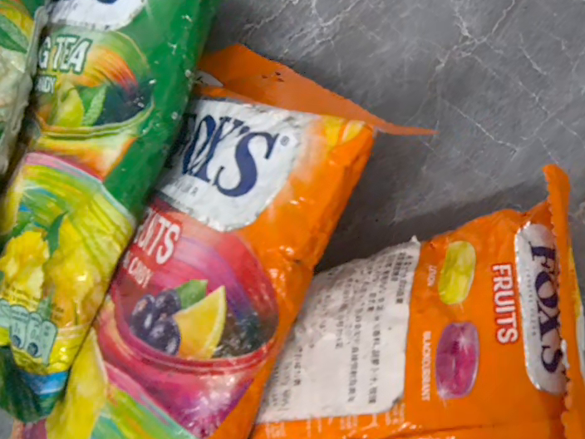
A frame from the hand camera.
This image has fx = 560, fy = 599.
Work out which of the orange packet at [473, 387] and the spot at pixel [348, 353] is closer to the camera. Tell me briefly.
The orange packet at [473, 387], by the look of it.
80 mm: is the spot at pixel [448, 382] farther than that from the camera? True or false?
true
How distant is the spot at pixel [489, 12] from the orange packet at [473, 387]? Tell me briefly.
Around 115 mm, point to point.
depth check: the spot at pixel [573, 139] beyond the spot at pixel [88, 278]? True or false?
false
Give the depth of the spot at pixel [425, 97] relative to the camera. Tell me briefly.
Approximately 188 mm.
What is the distance between the camera and the spot at pixel [489, 12]? Tell me briefly.
The spot at pixel [489, 12] sits about 177 mm away.
